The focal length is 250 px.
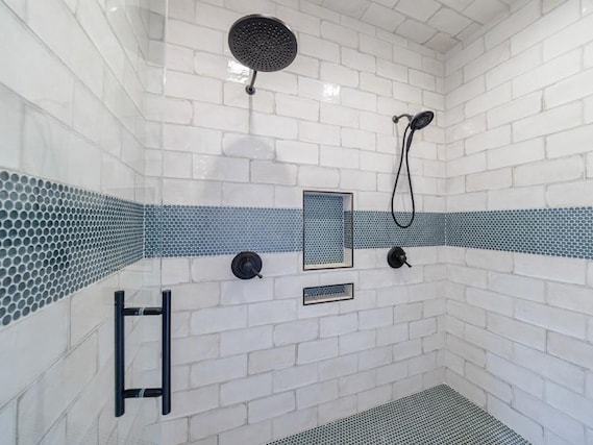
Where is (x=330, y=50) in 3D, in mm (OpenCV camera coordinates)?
(214, -1067, 1537)

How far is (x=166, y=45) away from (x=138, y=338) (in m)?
1.33

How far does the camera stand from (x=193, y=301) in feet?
4.10

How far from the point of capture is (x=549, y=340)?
1293 millimetres

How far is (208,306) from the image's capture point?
1.28 m

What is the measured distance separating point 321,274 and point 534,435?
144 centimetres

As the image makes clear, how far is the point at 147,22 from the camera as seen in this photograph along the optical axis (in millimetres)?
1085

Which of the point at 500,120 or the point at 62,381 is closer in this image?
the point at 62,381

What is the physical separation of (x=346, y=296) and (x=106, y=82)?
58.9 inches

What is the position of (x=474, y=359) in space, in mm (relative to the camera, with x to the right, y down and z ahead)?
(1201, 919, 1655)

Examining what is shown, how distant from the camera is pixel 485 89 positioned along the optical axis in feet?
5.34

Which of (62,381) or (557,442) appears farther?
(557,442)

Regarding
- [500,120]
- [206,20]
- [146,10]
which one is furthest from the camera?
[500,120]

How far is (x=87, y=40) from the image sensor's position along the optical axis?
65 cm

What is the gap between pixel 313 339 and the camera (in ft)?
4.83

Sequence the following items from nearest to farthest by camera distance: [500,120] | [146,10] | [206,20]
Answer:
[146,10], [206,20], [500,120]

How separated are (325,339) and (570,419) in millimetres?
1247

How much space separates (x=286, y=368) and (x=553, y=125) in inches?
77.2

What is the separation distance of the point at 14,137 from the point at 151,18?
1.04 m

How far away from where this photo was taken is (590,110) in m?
1.16

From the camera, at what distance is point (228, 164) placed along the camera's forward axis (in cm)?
131

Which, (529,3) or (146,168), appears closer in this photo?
(146,168)

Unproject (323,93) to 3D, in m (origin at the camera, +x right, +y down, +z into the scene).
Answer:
(0.17, -0.79, 1.52)
